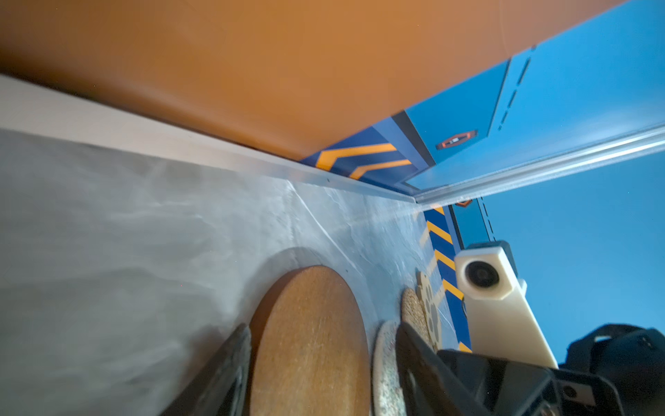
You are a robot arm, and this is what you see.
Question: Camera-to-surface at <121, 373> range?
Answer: 6.9 centimeters.

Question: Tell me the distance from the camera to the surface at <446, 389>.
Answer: 6.1 centimeters.

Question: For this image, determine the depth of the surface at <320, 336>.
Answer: 13.0 centimeters.

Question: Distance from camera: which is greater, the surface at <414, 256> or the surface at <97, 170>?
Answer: The surface at <414, 256>.

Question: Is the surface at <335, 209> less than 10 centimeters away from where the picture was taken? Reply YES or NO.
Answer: NO.

